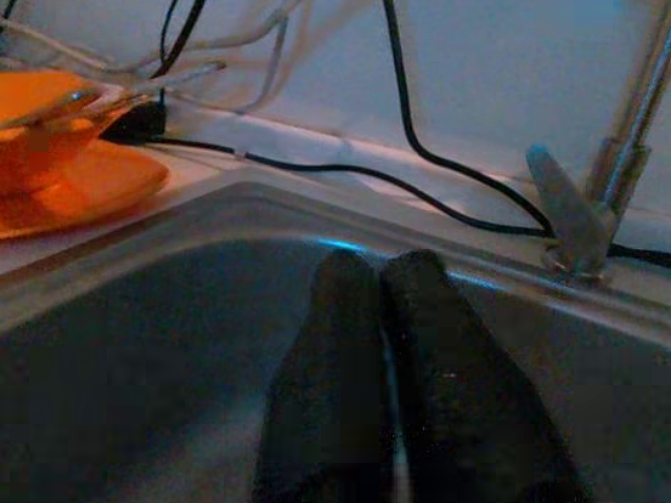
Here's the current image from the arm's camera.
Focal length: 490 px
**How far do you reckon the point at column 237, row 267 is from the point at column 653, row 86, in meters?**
0.26 meters

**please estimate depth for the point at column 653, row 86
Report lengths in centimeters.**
26 centimeters

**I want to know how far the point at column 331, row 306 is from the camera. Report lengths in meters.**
0.07 meters

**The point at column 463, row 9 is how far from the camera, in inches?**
13 inches

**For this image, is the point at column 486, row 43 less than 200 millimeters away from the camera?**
No

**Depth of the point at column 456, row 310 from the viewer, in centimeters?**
7 centimeters

